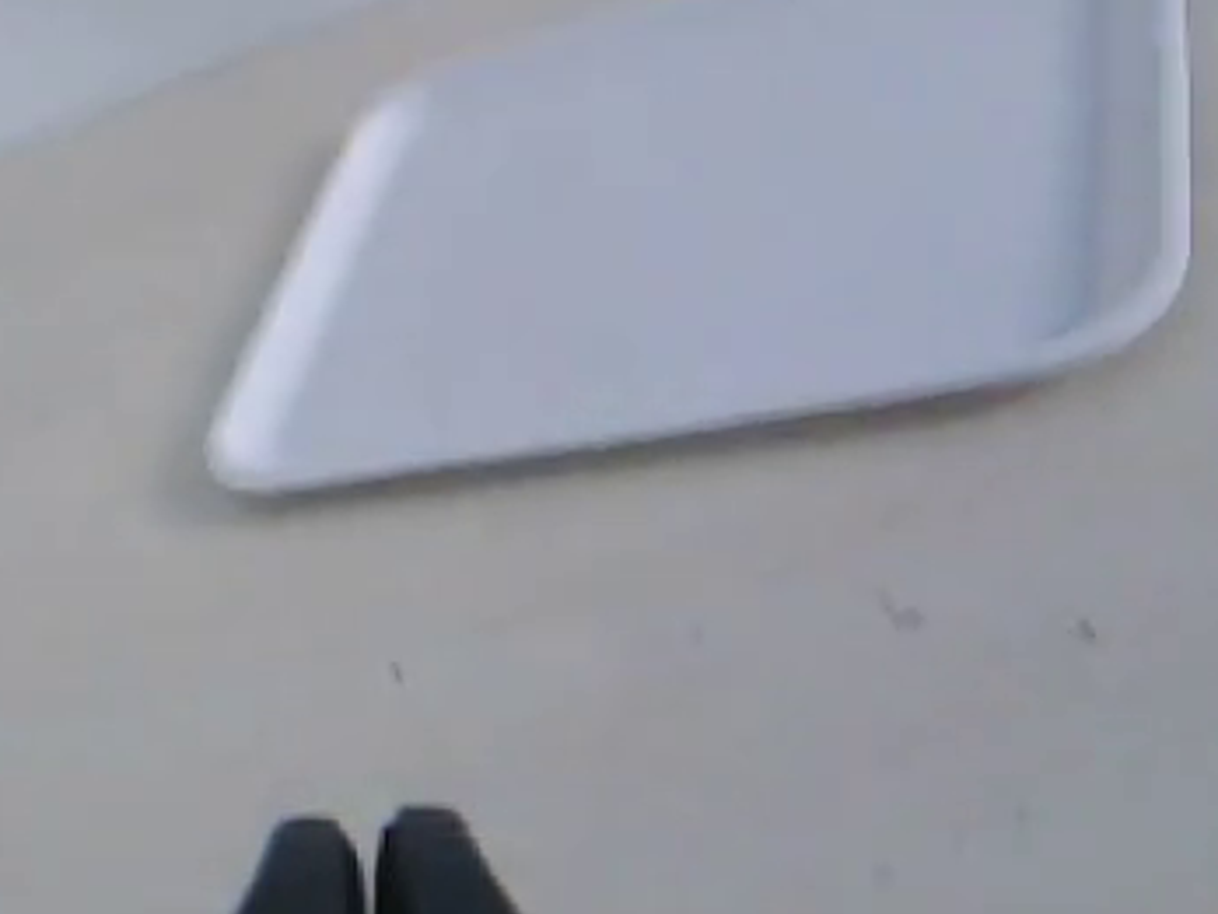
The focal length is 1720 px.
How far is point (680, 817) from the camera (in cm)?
34.6
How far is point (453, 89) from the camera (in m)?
0.61
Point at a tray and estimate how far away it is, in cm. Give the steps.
Pixel: (754, 201)
Edge pixels: (275, 287), (1187, 104)
Apparent size = √((1187 − 275)² + (287 − 104)²) = 930 px
True size ≈ 26.4 cm
Depth = focal length × true size / apparent size = 1720 × 26.4 / 930 = 48.8 cm
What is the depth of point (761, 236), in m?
0.47
